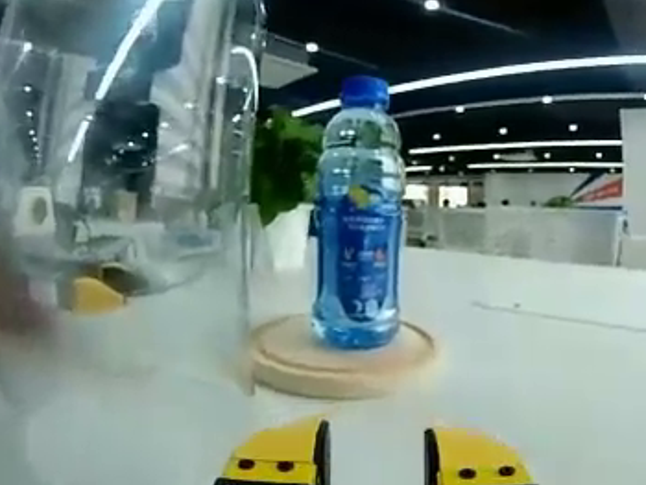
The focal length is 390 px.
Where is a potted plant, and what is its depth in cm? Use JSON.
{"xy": [287, 142], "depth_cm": 65.5}
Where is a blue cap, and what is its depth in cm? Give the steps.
Pixel: (366, 91)
Opposite edges: (342, 90), (388, 92)
Apparent size = sqrt((388 - 342)^2 + (92 - 90)^2) = 46 px
Physical size ≈ 3.6 cm
Distance from the camera = focal length * physical size / apparent size = 390 * 3.6 / 46 = 30.5 cm
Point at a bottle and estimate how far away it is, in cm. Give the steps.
Pixel: (360, 170)
Opposite edges: (317, 211), (402, 214)
Apparent size = sqrt((402 - 317)^2 + (214 - 211)^2) = 85 px
Physical size ≈ 6.2 cm
Distance from the camera = focal length * physical size / apparent size = 390 * 6.2 / 85 = 28.4 cm
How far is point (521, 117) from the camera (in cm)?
470.4
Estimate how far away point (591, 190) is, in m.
4.51
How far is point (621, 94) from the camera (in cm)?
379.0
